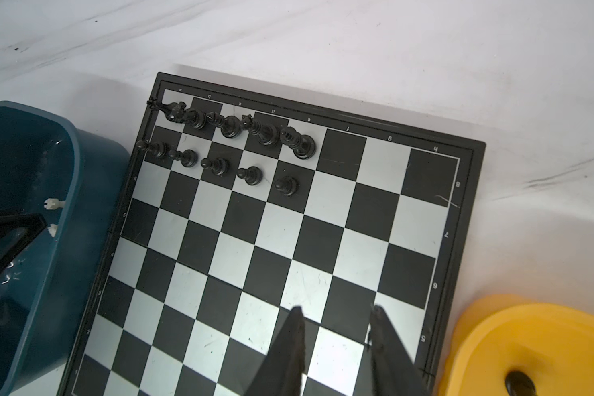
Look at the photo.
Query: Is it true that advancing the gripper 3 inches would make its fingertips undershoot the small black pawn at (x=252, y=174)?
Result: yes
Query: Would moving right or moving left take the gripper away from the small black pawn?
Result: right
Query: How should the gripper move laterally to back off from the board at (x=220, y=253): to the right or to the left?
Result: right
